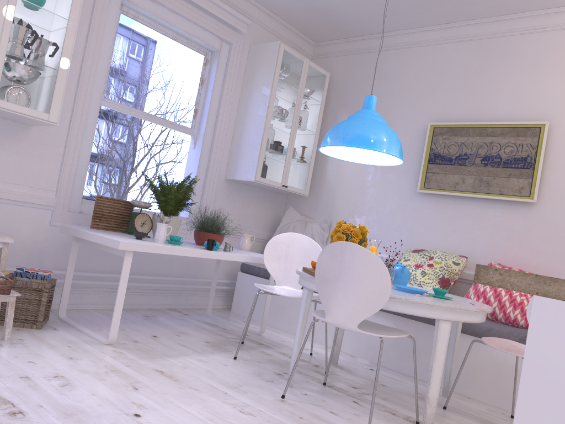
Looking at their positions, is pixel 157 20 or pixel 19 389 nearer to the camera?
pixel 19 389

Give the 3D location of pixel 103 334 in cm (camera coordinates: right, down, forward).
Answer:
(-113, 77, 308)

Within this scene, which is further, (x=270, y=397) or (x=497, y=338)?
(x=497, y=338)

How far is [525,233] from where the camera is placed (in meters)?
3.79

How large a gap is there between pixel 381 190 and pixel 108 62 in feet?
8.59

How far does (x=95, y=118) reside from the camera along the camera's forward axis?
3.68 metres

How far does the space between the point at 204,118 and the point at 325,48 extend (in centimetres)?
171

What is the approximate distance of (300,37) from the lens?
205 inches

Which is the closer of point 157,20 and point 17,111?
point 17,111

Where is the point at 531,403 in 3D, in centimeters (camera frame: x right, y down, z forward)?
(53, 41, 104)

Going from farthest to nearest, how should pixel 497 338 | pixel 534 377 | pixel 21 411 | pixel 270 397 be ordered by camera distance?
pixel 497 338
pixel 270 397
pixel 21 411
pixel 534 377

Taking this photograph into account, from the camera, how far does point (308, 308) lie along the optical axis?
2.70 metres

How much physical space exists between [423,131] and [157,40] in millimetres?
2469

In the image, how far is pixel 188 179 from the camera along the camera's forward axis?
3585 mm

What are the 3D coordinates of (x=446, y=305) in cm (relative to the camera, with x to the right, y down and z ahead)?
(79, 45, 237)

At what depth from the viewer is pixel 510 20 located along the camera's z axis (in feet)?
13.3

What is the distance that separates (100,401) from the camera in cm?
205

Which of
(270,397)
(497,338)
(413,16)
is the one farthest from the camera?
(413,16)

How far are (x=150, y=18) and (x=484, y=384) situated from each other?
3702 mm

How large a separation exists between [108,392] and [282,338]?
1904 mm

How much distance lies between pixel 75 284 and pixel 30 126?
1.19m

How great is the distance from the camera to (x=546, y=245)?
12.1 feet

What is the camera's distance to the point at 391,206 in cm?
456
